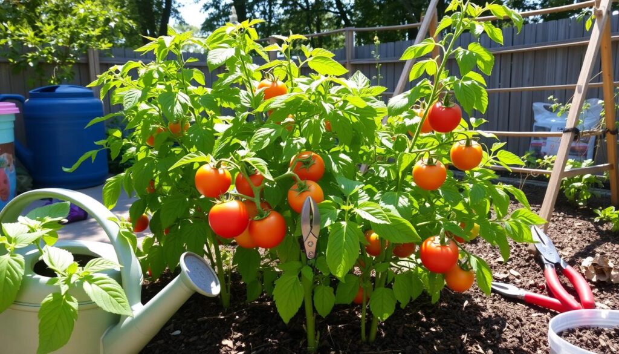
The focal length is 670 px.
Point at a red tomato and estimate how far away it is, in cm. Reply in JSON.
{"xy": [228, 219], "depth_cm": 118.0}
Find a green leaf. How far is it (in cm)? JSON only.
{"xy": [343, 247], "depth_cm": 119.1}
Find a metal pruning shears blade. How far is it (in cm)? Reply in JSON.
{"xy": [310, 226], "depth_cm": 118.9}
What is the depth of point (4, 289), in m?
1.219
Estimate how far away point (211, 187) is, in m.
1.209
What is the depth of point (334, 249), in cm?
119.4
